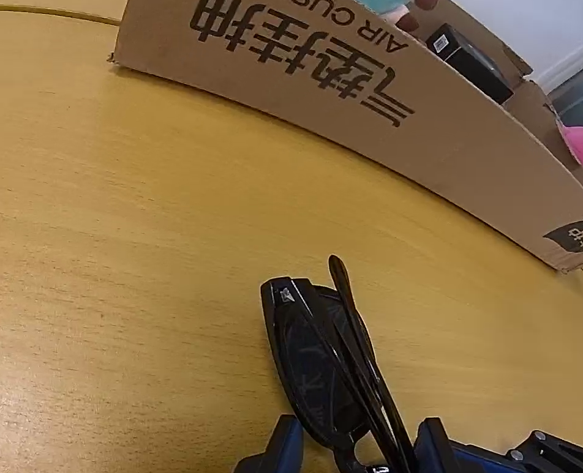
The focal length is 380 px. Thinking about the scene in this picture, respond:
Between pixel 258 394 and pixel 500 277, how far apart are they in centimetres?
20.3

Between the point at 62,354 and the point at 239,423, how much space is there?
6.7 cm

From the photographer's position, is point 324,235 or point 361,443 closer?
point 361,443

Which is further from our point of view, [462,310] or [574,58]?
[574,58]

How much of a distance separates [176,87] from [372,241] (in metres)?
0.138

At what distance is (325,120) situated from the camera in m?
0.208

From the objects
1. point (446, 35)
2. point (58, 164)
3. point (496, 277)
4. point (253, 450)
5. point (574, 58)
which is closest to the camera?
point (253, 450)

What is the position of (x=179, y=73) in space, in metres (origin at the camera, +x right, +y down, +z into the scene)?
(-0.062, -0.089, 0.184)

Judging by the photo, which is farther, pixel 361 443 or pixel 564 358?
pixel 564 358

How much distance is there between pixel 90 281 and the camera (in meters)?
0.122

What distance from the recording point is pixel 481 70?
381 mm

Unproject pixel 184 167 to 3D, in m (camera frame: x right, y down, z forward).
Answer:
(-0.049, -0.033, 0.166)

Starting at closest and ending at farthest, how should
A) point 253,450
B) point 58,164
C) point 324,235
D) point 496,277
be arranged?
point 253,450 → point 58,164 → point 324,235 → point 496,277

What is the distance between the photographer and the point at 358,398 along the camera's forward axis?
0.110 metres

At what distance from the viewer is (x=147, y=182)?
0.506 ft

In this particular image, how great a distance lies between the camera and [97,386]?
10.5 centimetres

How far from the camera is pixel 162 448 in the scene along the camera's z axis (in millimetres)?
103

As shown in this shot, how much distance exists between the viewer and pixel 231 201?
0.551 feet

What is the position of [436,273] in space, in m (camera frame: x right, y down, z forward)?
(0.084, 0.020, 0.209)

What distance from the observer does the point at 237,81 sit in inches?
7.41

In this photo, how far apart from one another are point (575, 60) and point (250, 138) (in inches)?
44.84

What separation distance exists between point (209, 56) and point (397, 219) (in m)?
0.140

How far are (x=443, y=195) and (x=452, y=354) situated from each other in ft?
0.374
